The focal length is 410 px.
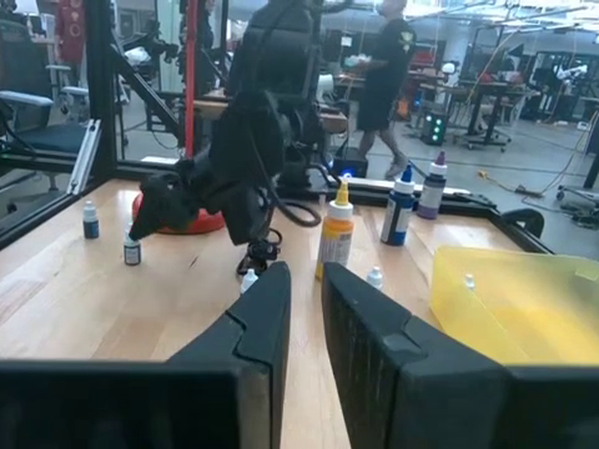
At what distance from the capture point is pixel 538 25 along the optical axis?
12.524 feet

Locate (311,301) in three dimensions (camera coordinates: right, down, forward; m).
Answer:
(0.012, 0.085, 0.452)

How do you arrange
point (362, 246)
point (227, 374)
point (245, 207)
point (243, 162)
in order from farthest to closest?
point (362, 246)
point (245, 207)
point (243, 162)
point (227, 374)

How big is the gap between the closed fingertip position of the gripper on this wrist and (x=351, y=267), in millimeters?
439

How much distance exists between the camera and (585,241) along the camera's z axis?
8.976 ft

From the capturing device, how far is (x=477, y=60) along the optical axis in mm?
3903

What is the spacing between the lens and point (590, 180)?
3.491m

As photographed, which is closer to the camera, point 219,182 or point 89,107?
point 219,182

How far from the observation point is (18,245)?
487mm

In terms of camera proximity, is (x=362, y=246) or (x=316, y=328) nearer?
(x=316, y=328)

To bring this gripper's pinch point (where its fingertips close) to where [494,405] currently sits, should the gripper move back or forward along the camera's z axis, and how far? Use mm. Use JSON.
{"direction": "back", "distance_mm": 69}

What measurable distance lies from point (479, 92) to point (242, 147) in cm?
428.0

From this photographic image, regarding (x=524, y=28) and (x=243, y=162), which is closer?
(x=243, y=162)

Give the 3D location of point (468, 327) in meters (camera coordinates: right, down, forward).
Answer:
(0.156, 0.096, 0.387)

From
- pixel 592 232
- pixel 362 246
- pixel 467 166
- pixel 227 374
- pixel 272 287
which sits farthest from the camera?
pixel 467 166

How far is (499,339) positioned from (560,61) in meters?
4.549

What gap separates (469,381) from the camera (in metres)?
0.047

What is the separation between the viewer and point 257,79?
1.247 ft

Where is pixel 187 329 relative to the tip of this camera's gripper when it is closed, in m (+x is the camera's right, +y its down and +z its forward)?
(-0.108, 0.081, 0.267)

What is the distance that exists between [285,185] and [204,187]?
0.367 meters

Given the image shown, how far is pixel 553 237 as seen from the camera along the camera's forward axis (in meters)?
2.747

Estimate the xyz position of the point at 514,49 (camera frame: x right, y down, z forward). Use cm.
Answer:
(199.0, -163.1, 389.7)

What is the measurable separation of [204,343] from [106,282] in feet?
1.390

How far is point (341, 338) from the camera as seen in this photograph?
88mm

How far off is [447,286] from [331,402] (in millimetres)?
183

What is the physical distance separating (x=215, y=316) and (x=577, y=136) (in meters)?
4.561

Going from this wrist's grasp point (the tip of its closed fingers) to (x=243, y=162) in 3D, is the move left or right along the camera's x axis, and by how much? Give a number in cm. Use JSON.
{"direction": "left", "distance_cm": 4.9}
